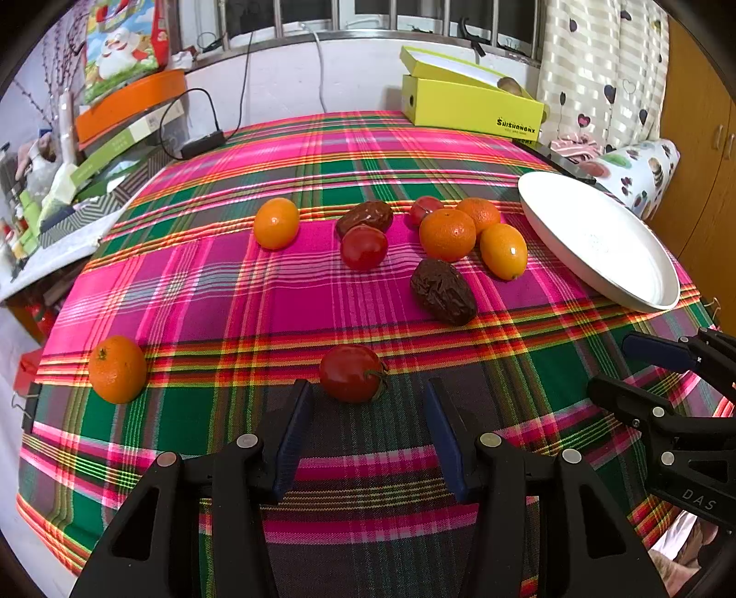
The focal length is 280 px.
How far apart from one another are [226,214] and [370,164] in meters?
0.17

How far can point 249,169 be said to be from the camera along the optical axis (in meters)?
0.30

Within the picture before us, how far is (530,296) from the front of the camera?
0.16 metres

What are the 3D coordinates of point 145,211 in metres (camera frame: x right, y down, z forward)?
(-0.284, -0.130, 0.263)

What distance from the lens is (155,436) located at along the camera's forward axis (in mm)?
106

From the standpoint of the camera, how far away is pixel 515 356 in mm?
136

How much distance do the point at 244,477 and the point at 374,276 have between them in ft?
0.44

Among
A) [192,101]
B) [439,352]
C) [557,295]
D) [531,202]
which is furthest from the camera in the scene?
[192,101]

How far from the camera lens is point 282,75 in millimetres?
493

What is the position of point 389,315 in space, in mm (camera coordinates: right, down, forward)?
(12, 2, 154)

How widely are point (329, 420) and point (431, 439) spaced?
45mm

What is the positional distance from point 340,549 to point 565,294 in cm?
20.0

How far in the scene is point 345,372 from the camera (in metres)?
0.11

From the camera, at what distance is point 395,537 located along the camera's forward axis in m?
0.09

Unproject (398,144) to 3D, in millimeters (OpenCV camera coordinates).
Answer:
(42, -231, 340)

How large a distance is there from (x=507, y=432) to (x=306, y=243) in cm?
17.3

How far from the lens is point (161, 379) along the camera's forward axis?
0.417ft

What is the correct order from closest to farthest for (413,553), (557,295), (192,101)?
(413,553), (557,295), (192,101)

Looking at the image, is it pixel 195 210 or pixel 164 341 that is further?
pixel 195 210

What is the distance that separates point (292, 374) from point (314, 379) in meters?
0.01

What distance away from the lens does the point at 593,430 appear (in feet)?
0.34

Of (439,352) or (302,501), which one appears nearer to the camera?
(302,501)

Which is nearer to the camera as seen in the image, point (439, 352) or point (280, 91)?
point (439, 352)
